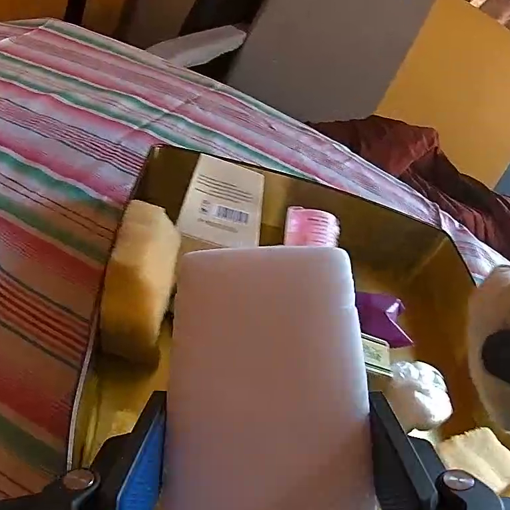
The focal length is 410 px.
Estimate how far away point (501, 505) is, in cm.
6.3
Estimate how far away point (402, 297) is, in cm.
35.5
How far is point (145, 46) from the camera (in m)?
1.200
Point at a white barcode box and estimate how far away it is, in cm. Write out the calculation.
Pixel: (223, 211)
Edge pixels: (184, 193), (261, 218)
Size in the image = √((261 - 184)² + (218 - 193)²) = 81 px
True size ≈ 5.1 cm
Depth = focal length × true size / size in the image = 410 × 5.1 / 81 = 25.8 cm
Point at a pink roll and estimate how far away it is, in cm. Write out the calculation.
Pixel: (310, 225)
Edge pixels: (284, 226), (339, 228)
Size in the image = √((339 - 284)² + (228 - 226)²) = 55 px
True size ≈ 3.6 cm
Depth = focal length × true size / size in the image = 410 × 3.6 / 55 = 26.8 cm
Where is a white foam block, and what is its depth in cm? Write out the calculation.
Pixel: (270, 405)
Edge pixels: (167, 404), (368, 404)
Size in the image = 368 - 167 = 201 px
True size ≈ 5.4 cm
Depth = focal length × true size / size in the image = 410 × 5.4 / 201 = 11.0 cm
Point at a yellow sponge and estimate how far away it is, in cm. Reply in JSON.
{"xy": [136, 285], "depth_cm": 17.6}
